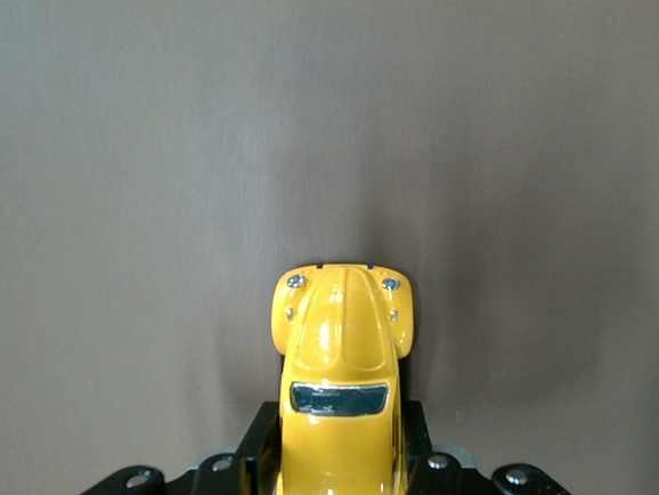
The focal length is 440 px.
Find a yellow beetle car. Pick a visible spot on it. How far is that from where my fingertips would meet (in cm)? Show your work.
Where the fingertips would meet: pixel (340, 425), depth ≈ 16.4 cm
Yellow beetle car: pixel (340, 316), depth ≈ 13.6 cm
Ahead = object depth - fingertip depth = 13.6 - 16.4 = -2.8 cm
Right of the fingertips ≈ 0.2 cm
Down from the fingertips ≈ -4.4 cm
Straight-line distance = √(ahead² + right² + down²) = √((-2.8)² + 0.2² + (-4.4)²) = 5.2 cm
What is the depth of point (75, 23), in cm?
14.8
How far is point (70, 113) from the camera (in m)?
0.151
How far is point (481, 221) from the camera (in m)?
0.154
